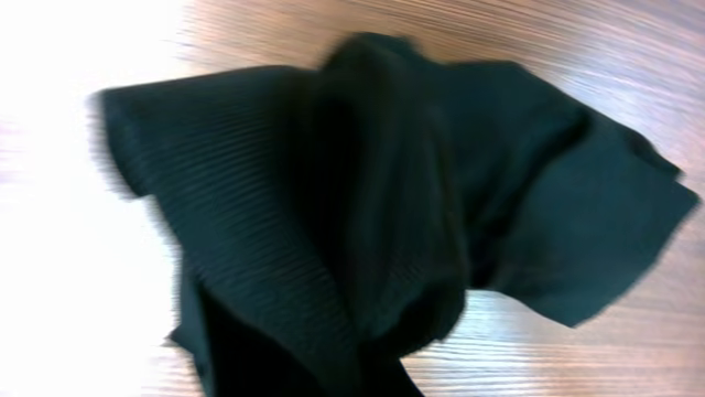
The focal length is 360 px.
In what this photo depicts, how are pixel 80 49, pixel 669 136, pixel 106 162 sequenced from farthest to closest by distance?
pixel 669 136 > pixel 106 162 > pixel 80 49

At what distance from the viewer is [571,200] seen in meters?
0.253

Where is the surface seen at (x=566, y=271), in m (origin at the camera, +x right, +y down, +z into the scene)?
(0.161, 0.055, 0.268)

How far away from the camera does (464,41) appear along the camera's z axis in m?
0.217

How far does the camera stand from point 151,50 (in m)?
0.181

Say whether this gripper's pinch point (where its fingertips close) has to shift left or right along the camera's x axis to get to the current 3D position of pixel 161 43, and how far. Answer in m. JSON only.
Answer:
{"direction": "left", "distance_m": 0.097}

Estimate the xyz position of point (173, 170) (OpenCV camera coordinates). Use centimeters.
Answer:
(-5.1, -0.8, 10.1)

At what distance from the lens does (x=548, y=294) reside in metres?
0.278

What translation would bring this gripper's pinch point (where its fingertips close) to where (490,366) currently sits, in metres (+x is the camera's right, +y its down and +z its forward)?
(0.129, 0.122, 0.235)

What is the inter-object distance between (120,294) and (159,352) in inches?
2.02

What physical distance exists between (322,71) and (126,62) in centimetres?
10.0

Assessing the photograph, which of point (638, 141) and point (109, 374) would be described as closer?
point (109, 374)

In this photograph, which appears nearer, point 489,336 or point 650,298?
point 489,336

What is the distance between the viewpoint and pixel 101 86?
0.181 m

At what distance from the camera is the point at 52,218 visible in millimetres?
198

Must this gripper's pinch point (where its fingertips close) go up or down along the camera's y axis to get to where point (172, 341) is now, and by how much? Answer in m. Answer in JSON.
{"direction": "down", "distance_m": 0.063}

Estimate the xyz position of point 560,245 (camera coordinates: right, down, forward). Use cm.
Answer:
(15.2, 3.4, 26.1)

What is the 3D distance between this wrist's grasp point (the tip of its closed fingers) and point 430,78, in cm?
16.7

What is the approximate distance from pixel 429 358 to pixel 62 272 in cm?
27.4

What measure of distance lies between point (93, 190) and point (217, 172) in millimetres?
145

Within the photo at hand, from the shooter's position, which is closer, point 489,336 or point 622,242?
point 622,242

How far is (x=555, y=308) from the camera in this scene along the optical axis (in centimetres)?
28.3

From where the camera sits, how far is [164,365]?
0.248 meters

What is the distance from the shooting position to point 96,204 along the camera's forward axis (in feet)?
0.659

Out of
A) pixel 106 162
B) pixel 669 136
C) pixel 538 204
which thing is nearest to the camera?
pixel 106 162

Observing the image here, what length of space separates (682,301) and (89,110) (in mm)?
531

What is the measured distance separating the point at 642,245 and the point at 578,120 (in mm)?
111
